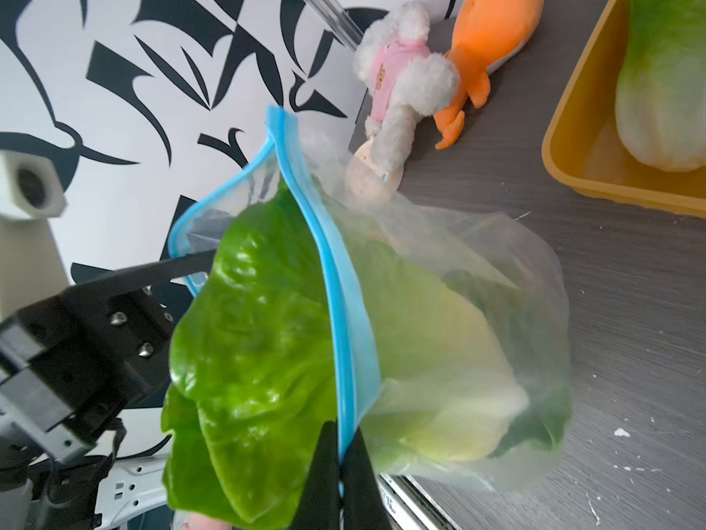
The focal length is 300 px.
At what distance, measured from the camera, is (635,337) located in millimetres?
297

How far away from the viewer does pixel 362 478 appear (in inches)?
2.72

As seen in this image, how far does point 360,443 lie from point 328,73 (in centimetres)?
77.5

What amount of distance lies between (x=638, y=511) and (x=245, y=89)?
0.788 m

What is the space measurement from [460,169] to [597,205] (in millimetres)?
189

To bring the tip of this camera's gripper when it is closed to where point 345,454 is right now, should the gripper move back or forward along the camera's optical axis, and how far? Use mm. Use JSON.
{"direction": "back", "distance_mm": 17}

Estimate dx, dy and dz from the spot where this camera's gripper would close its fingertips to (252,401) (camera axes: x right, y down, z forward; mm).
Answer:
(-34, -7, 8)

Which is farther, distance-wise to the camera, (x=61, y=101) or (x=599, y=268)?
(x=61, y=101)

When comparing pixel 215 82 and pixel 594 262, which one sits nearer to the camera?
pixel 594 262

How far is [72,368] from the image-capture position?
0.449ft

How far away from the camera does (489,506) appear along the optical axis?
1.151 ft

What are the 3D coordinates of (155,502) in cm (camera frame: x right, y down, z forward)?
(-25.9, 29.1, 38.1)

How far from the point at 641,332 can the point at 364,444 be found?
0.352 m

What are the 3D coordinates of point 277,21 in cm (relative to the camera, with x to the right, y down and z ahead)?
(-15.4, -46.0, 60.4)

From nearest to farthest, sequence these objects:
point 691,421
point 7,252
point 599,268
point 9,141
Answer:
point 7,252 < point 691,421 < point 599,268 < point 9,141

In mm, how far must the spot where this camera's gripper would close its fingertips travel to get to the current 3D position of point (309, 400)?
21

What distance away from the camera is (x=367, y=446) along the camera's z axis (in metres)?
0.119

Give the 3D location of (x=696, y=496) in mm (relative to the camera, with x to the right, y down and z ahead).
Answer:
(286, 180, 251)

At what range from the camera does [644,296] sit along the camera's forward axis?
299mm

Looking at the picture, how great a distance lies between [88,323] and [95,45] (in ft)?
1.709

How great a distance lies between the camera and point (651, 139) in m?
0.272

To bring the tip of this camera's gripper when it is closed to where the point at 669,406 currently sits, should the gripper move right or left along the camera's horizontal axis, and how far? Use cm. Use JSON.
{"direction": "right", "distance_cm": 28.7}

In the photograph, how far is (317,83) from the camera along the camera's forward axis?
688mm

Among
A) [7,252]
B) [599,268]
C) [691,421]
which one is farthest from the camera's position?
[599,268]

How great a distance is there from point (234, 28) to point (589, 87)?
584 millimetres

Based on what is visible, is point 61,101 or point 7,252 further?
point 61,101

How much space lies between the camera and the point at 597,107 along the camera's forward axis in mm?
329
